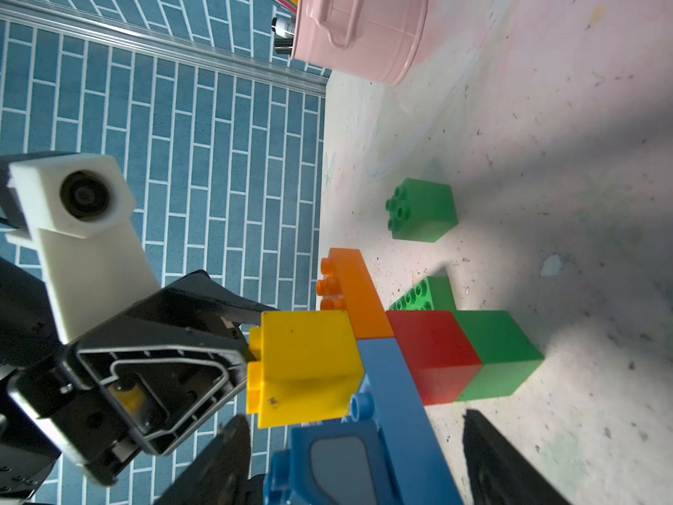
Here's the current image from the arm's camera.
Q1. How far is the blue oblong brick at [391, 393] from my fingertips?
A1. 1.8cm.

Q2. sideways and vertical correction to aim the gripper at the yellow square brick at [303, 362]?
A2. 1.8cm to the left, then 0.8cm up.

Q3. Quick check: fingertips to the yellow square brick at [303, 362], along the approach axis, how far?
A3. 1.7cm.

